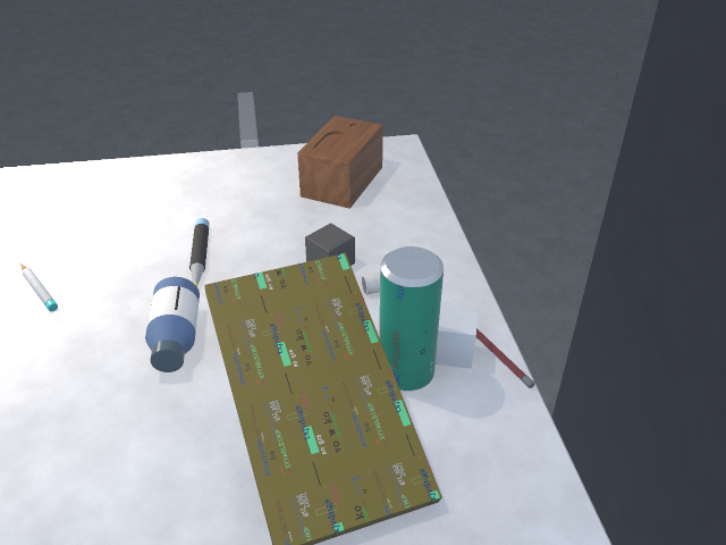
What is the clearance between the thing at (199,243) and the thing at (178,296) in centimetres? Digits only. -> 2.2
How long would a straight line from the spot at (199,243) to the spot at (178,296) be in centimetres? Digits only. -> 12.8
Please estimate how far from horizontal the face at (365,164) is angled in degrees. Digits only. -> 90
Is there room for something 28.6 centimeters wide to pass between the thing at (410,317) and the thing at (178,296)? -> Nope
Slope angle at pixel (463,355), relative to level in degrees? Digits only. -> 90
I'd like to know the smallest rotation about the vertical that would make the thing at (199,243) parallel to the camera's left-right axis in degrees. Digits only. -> 84
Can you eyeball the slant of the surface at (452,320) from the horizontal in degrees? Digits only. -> 0
